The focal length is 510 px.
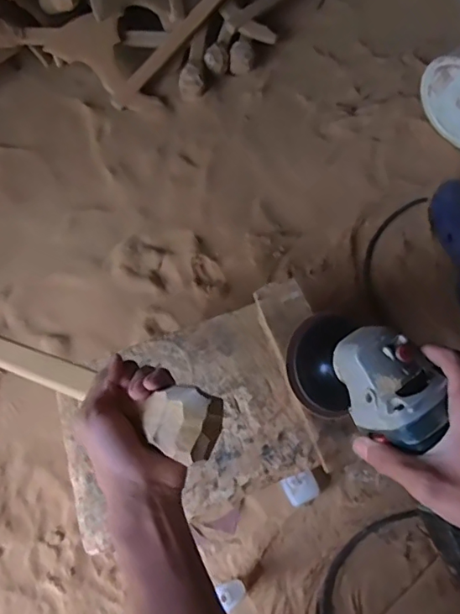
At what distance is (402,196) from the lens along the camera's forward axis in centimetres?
90.0

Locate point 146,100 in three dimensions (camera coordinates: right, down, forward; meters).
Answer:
(-0.159, -0.396, 0.979)

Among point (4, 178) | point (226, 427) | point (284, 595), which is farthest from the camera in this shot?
point (4, 178)

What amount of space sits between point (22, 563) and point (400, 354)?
1.878 feet

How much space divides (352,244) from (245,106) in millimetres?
355

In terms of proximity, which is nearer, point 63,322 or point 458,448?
point 458,448

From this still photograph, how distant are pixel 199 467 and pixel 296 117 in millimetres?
703

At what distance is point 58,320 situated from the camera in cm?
83.6

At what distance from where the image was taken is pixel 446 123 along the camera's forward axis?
92.2 centimetres

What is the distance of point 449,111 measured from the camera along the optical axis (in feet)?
2.942

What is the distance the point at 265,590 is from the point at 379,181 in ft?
2.199

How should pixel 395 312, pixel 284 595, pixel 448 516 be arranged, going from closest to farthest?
pixel 448 516 → pixel 284 595 → pixel 395 312

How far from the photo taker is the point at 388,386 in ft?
1.304

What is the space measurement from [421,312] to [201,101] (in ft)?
1.859

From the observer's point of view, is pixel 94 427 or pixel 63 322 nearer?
pixel 94 427

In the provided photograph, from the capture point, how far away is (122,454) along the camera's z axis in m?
0.404

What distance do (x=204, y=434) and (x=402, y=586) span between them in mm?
441

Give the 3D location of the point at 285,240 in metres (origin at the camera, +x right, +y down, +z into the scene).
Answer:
(0.097, -0.115, 0.879)

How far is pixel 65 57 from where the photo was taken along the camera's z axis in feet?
3.152

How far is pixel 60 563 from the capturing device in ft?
2.276

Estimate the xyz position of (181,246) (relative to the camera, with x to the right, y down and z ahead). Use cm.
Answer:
(-8.0, -10.2, 86.8)

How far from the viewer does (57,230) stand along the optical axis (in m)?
0.892

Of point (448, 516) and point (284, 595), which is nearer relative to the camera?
point (448, 516)
